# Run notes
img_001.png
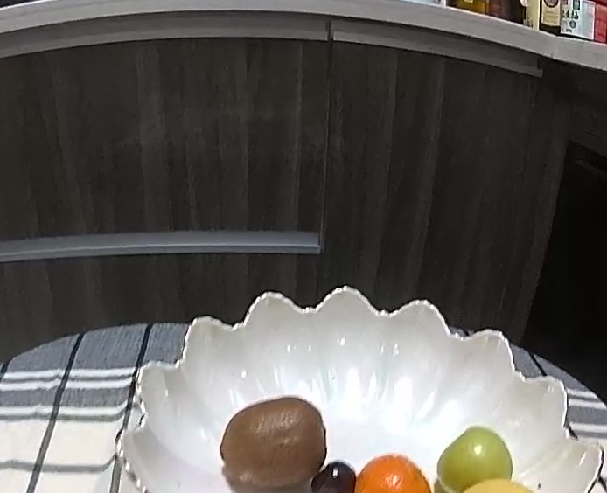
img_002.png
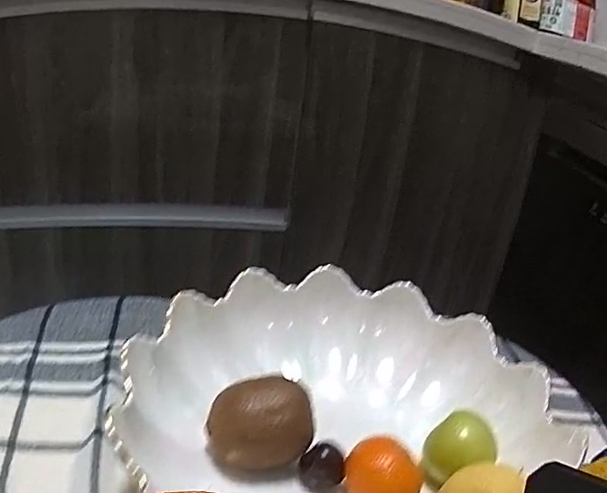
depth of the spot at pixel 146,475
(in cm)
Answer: 23.5
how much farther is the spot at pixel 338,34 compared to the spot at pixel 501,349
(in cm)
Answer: 25.7
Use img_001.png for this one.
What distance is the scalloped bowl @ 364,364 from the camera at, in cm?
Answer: 39.7
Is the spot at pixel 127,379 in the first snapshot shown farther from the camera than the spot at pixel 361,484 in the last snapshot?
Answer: yep
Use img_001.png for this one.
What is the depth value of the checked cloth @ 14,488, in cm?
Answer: 27.9
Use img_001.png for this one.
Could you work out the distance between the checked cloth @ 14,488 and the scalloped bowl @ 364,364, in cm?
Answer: 26.5
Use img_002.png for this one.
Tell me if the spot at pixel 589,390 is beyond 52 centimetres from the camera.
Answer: yep
